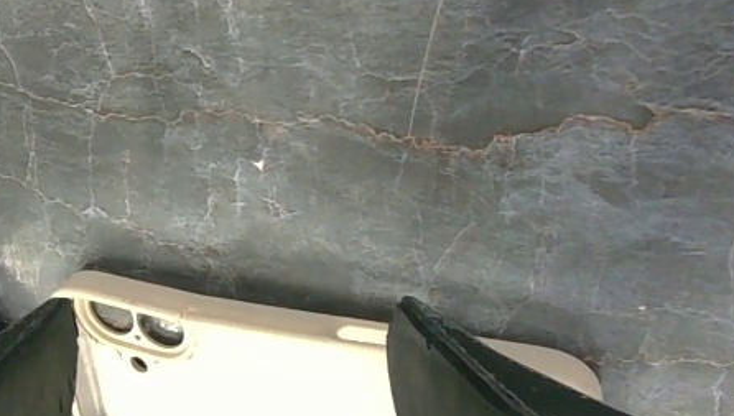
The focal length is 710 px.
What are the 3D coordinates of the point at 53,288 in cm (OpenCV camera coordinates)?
(-9.8, 2.5, 21.0)

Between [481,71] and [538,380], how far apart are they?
71mm

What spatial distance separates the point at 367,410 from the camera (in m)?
0.195

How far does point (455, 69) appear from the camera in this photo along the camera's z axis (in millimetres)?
152

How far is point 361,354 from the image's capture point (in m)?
0.183

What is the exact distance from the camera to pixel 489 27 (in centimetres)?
14.7

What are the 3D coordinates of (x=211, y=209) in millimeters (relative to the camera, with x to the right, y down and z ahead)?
(-41, 0, 182)

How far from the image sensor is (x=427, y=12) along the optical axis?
0.148m

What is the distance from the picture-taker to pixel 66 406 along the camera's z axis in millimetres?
128

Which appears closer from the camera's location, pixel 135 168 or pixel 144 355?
pixel 135 168

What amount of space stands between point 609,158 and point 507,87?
25mm

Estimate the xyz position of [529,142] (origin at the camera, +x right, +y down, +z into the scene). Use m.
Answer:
(0.032, -0.013, 0.156)

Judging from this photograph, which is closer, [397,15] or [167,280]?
[397,15]

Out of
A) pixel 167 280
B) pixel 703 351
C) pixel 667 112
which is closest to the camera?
pixel 667 112

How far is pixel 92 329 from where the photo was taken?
0.684ft

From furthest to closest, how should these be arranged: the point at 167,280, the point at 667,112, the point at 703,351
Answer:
1. the point at 167,280
2. the point at 703,351
3. the point at 667,112

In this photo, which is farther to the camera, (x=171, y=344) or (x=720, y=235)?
(x=171, y=344)

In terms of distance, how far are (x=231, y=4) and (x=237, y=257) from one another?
0.218 feet

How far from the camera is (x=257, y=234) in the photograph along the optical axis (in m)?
0.183

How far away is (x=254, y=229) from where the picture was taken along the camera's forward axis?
0.597 feet

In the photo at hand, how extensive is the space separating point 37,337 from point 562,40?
0.365ft

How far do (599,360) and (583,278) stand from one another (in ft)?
0.075

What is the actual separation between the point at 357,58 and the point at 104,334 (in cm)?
11.9
